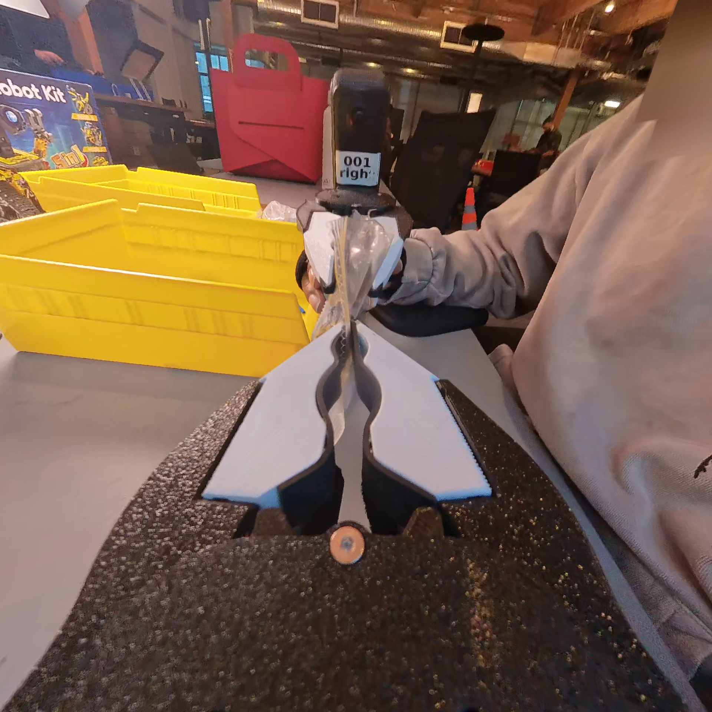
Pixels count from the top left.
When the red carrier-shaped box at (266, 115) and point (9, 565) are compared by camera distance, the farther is the red carrier-shaped box at (266, 115).
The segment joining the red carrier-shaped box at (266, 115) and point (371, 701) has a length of 114 cm.
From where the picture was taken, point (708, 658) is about 17 cm away.
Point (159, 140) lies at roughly 99 cm from the camera.
